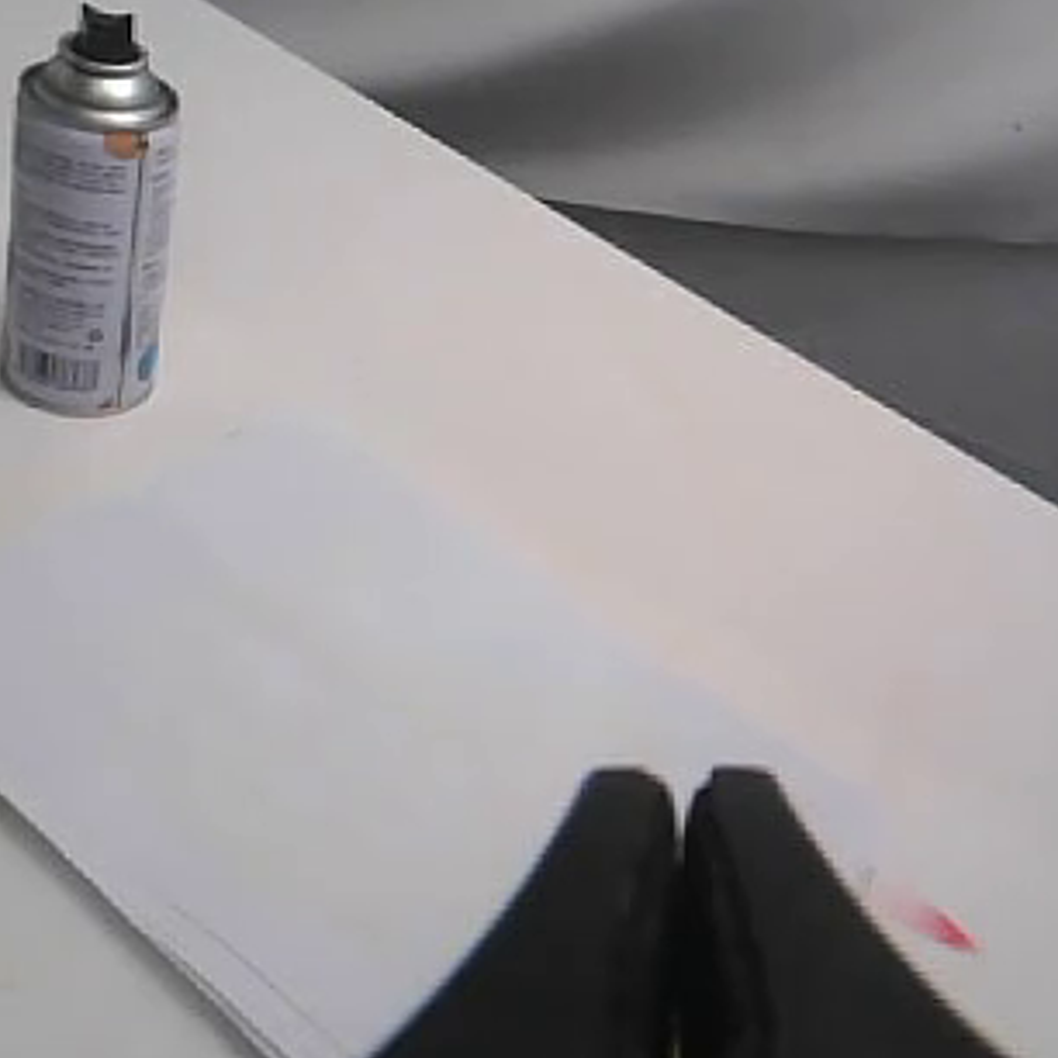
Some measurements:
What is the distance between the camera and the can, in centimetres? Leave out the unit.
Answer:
63.0
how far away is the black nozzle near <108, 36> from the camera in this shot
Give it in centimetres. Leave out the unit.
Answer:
63.9
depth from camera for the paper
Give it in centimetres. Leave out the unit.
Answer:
59.7
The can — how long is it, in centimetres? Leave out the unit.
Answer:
15.9
